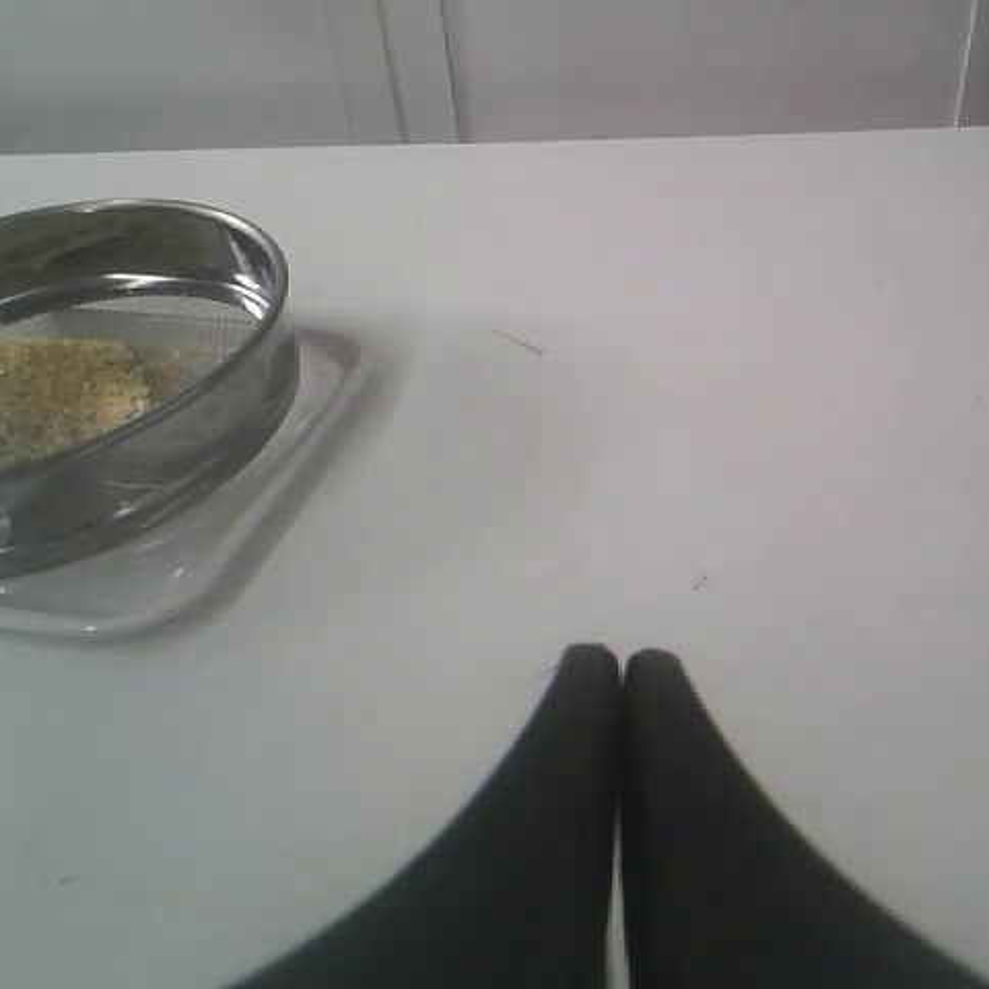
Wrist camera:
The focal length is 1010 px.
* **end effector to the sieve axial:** 15.3 in.
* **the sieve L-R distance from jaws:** Left: 8.1 in.
